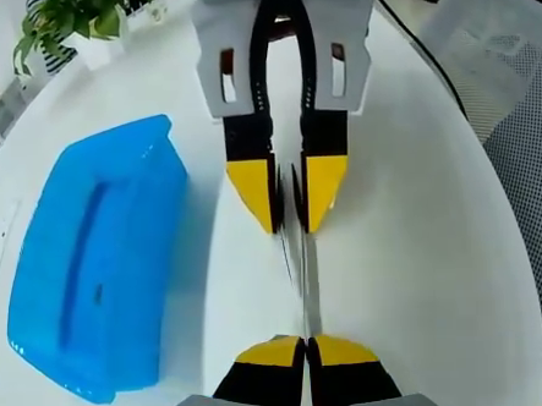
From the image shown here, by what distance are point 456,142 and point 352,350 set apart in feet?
0.612

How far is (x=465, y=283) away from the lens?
11.4 centimetres

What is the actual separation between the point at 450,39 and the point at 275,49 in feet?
0.779

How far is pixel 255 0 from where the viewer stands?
92 millimetres

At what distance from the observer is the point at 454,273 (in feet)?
0.389

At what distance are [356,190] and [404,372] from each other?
0.114 m

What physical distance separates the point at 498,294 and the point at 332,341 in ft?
0.366

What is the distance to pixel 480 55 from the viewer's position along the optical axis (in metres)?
0.199

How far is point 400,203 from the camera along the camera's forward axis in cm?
15.0

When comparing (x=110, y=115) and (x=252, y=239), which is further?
(x=110, y=115)

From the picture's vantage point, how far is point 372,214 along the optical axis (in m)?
0.149

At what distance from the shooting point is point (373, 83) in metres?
0.226

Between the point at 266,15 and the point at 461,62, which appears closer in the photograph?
the point at 266,15

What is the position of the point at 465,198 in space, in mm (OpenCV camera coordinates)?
(134, -5, 142)

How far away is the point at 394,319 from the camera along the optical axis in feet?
0.372

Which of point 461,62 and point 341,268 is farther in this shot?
point 461,62

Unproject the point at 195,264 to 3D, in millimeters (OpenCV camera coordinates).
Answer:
(-47, 37, 151)

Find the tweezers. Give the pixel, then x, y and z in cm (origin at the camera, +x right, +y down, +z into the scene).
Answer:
(306,280), at (1.9, 4.2, 13.5)
